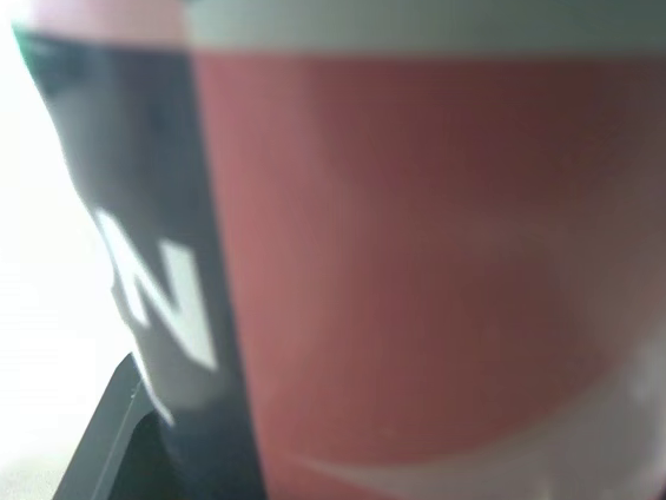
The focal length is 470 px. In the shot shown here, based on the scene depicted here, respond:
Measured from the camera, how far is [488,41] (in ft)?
0.141

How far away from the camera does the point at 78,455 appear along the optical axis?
6.1cm

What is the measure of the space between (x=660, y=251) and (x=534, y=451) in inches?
1.12

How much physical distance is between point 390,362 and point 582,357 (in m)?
0.023

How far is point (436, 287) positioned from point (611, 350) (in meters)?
0.024

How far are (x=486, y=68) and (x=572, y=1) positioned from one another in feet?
0.034

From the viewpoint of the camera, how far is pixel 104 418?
0.211 ft

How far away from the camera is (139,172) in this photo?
0.171 feet

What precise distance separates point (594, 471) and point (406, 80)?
57mm

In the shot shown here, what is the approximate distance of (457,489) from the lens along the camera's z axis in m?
0.061

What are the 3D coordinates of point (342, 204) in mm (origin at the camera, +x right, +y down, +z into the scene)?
(1, -5, 47)

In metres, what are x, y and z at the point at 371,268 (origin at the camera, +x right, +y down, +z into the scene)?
(0.004, 0.002, 0.049)

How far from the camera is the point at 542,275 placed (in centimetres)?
5.0

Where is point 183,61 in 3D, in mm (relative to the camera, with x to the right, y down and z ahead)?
(-15, -19, 46)

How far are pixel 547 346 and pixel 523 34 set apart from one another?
33 mm

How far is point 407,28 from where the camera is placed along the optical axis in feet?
0.143

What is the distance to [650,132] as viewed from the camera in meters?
0.048

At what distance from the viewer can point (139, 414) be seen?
6.4 cm
